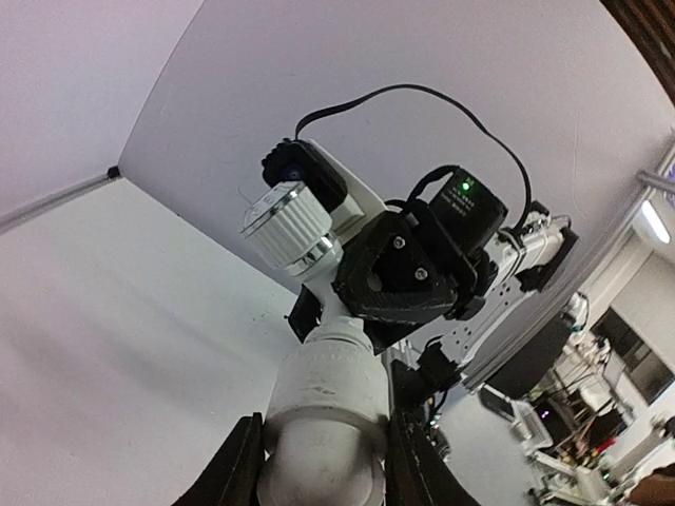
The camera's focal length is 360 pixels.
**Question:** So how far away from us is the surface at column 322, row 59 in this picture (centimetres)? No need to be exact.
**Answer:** It's about 63 cm away.

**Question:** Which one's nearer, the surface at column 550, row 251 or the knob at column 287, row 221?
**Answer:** The knob at column 287, row 221 is in front.

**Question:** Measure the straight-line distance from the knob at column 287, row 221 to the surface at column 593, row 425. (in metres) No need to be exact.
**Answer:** The distance is about 4.31 m.

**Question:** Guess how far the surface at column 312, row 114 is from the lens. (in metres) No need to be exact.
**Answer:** Roughly 0.66 m from the viewpoint.

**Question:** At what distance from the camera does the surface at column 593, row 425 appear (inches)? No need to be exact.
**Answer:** 109 in or so.

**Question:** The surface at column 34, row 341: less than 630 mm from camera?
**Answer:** Yes

